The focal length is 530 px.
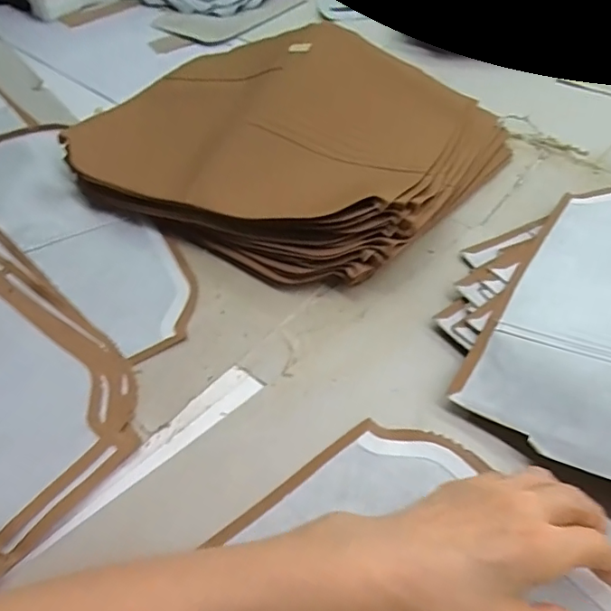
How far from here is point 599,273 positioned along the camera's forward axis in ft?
1.433

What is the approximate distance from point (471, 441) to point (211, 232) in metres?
0.309

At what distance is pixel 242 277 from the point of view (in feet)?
1.643

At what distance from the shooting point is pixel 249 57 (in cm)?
68.0

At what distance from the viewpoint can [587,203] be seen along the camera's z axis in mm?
510

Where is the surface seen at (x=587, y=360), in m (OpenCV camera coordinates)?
(0.202, 0.039, 0.379)

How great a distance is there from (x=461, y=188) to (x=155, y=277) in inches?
12.47

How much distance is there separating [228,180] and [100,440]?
278 mm

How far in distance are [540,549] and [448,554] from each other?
44 mm

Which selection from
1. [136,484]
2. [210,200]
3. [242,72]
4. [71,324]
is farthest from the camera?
[242,72]

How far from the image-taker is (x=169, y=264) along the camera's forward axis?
1.687 ft

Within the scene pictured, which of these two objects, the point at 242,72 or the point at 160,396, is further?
the point at 242,72

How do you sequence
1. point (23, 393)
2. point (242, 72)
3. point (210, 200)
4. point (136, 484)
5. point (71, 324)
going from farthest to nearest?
point (242, 72)
point (210, 200)
point (71, 324)
point (23, 393)
point (136, 484)

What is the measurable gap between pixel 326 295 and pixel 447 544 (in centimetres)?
27.4

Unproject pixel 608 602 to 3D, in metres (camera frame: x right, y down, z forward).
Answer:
(0.169, 0.165, 0.295)

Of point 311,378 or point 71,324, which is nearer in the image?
point 311,378

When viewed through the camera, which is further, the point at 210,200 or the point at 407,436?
the point at 210,200

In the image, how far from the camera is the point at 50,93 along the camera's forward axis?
78.2cm

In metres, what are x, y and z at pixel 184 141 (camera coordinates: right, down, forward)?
(-0.131, -0.178, 0.575)

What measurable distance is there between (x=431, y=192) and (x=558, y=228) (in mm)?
120

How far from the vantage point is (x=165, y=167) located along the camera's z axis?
548 millimetres

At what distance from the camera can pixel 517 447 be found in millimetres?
359

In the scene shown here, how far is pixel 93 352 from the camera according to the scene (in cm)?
43.7
